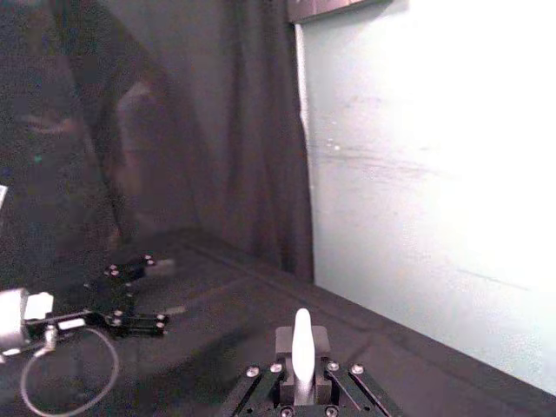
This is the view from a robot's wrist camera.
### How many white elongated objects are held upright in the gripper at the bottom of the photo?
There is one.

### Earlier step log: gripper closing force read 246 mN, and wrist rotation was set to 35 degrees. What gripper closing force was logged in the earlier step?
The logged gripper closing force was 246 mN.

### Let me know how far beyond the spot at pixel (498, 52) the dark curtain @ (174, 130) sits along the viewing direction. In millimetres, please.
255

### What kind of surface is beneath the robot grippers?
A black, cloth-like surface

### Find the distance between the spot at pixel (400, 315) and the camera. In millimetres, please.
841

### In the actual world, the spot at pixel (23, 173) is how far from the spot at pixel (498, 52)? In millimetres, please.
897

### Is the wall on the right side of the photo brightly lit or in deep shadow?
It is brightly lit, especially toward the upper right.

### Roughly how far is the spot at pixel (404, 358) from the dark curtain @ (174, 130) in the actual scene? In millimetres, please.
674

